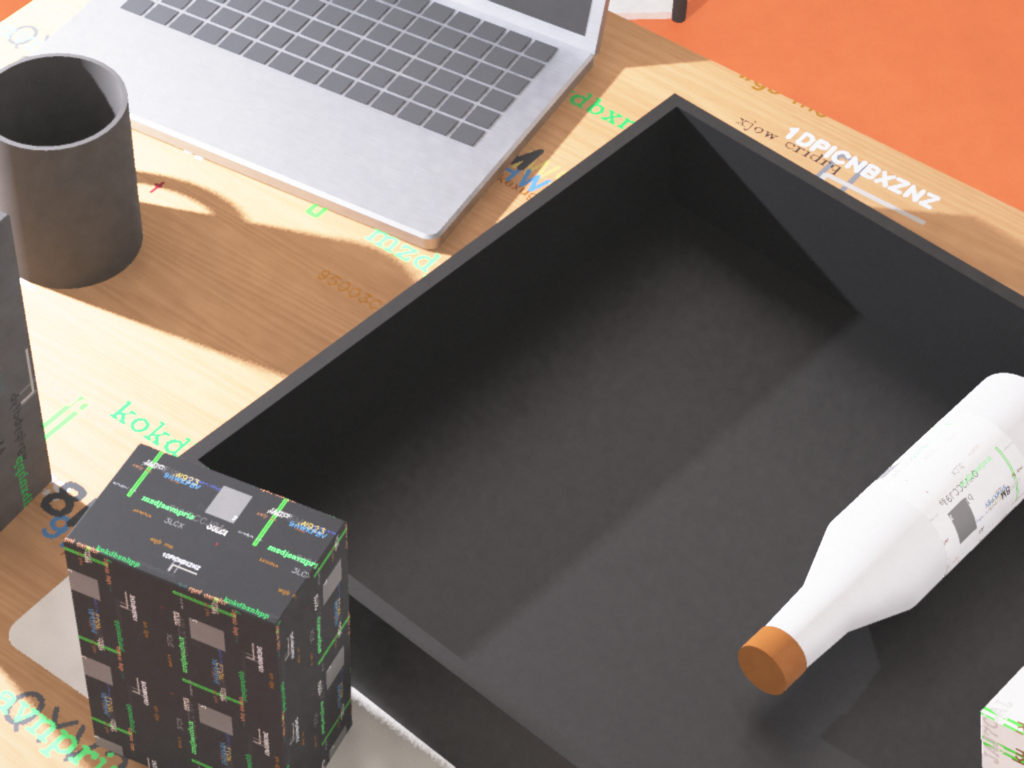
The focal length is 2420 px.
Input: How far back is the laptop near (348, 92) relative to the box near (211, 620), as seen by the camera, in m? Number only.
Output: 0.45
Input: distance from camera to the bottle near (901, 532), in m? Number only.
Output: 1.22
Input: What's the z-distance of the mug near (69, 184) from the camera, in m? Number only.
Output: 1.35
Input: Say the depth of point (989, 649). Answer in m. Number only.
Output: 1.25
Input: What's the distance to point (344, 506) from the camera position, in m? Number only.
Output: 1.30
